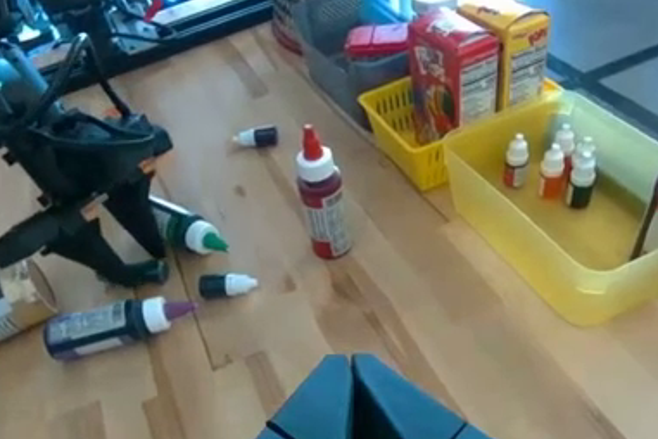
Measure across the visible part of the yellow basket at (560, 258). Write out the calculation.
True size ≈ 13.7 cm
Edge pixels: (511, 264), (642, 133)
Size in pixels = sqrt((642 - 511)^2 + (264 - 133)^2) = 185 px
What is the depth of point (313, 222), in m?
0.450
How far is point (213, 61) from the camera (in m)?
0.777
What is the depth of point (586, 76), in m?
2.072
